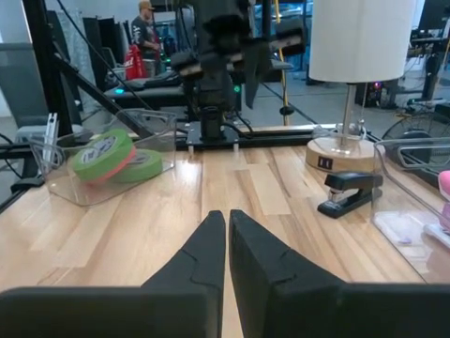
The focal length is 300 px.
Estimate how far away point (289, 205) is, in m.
0.475
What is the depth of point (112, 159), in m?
0.531
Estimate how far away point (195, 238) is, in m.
0.081
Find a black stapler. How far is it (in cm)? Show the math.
Pixel: (345, 181)
Endpoints: (350, 172), (350, 211)
Size in pixels = 211 − 172 = 39 px
Actual size ≈ 5.9 cm
Distance = focal length × actual size ÷ size in pixels = 300 × 5.9 ÷ 39 = 45.4 cm
